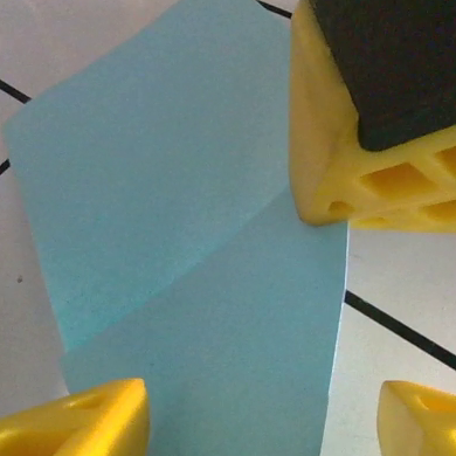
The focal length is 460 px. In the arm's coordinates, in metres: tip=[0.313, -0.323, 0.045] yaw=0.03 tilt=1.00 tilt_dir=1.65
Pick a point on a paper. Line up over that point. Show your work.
Paper: at (187, 243)
Where the gripper would land: (270, 428)
Error right in the picture ≈ -0.026 m
Error up in the picture ≈ 0.057 m
Picture right, in the arm's axes = (cos(yaw), sin(yaw)) = (cos(0.03), sin(0.03)) = (1.000, 0.030)
Picture up, in the arm's axes = (-sin(yaw), cos(yaw)) = (-0.030, 1.000)
Move = error right × picture right + error up × picture up = -0.026 × (1.000, 0.030) + 0.057 × (-0.030, 1.000) = (-0.028, 0.056) m
New position = tip + move = (0.313, -0.323) + (-0.028, 0.056) = (0.285, -0.267) m
Length of the move = √((-0.028)² + 0.056²) = 0.063 m
Lined up before moving (within 0.02 m)? 0.063 ≥ 0.02, so no
